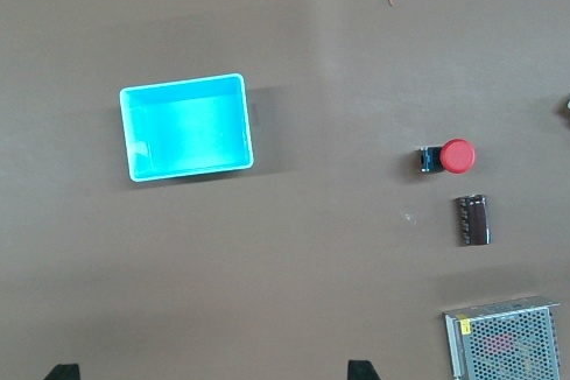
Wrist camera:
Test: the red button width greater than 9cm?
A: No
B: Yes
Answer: A
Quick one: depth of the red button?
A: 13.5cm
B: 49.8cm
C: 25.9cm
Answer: B
